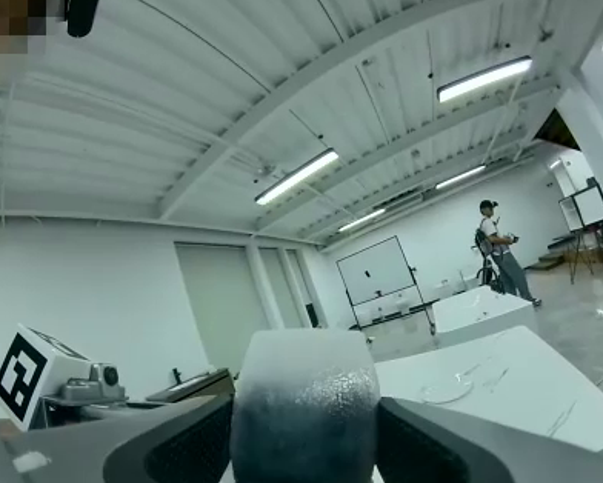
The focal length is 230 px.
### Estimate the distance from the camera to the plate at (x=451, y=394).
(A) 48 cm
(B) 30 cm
A

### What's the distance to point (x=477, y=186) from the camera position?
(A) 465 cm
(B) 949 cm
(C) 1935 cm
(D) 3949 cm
A

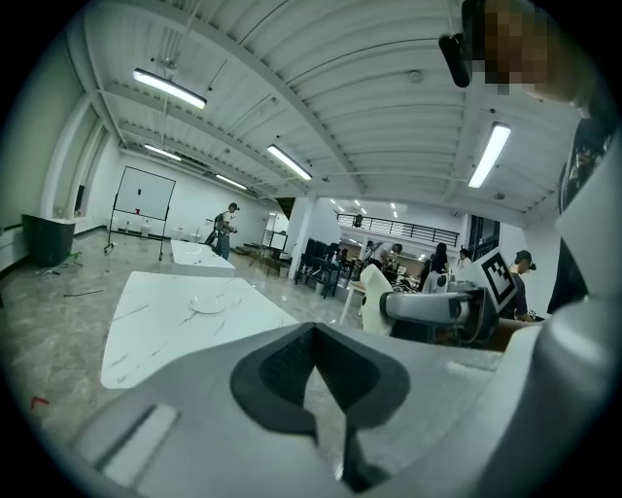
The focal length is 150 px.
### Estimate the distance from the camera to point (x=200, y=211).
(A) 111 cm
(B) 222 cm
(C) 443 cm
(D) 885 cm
C

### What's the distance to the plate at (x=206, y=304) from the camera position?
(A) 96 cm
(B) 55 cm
B

